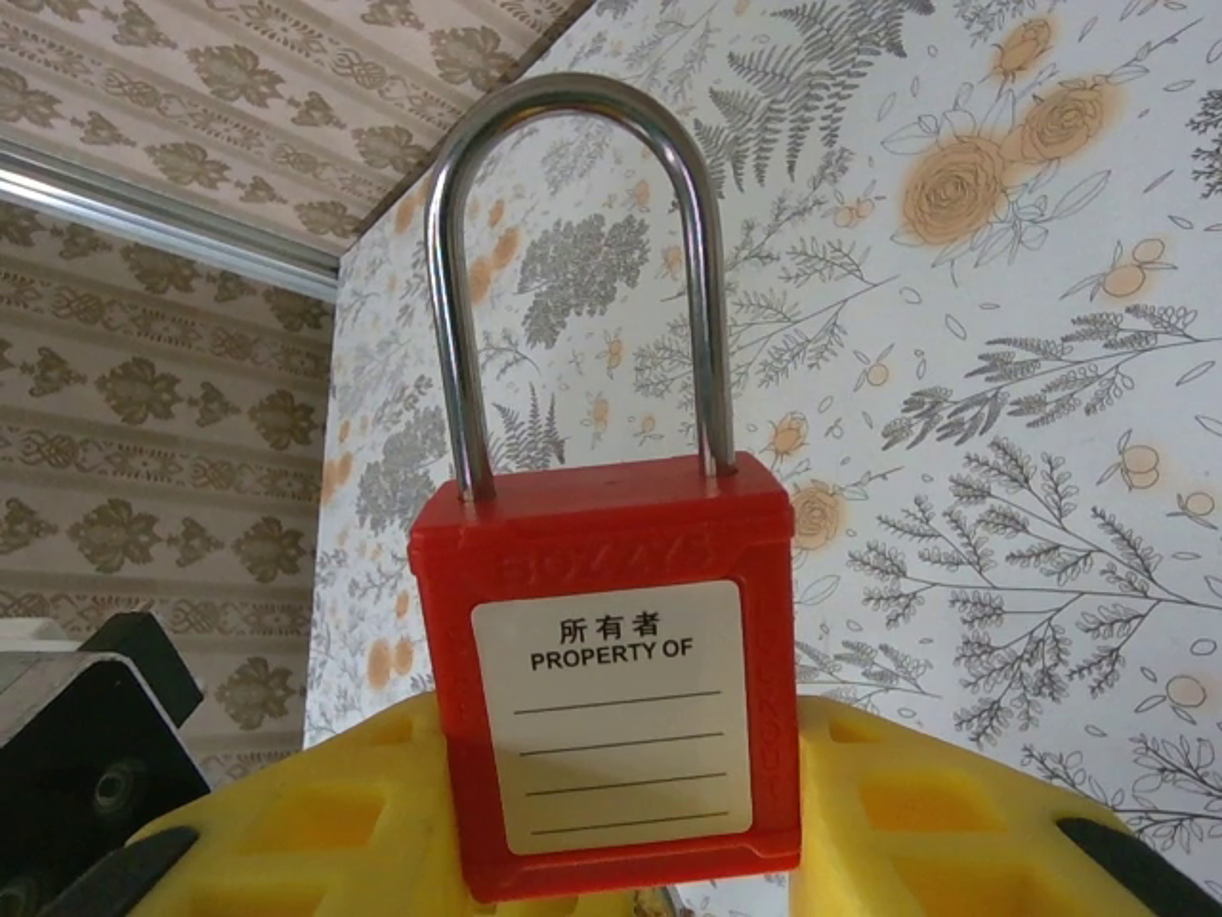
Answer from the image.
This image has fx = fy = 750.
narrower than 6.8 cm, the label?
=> yep
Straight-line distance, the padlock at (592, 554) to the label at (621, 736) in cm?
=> about 2.2 cm
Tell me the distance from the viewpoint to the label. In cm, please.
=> about 8.1 cm
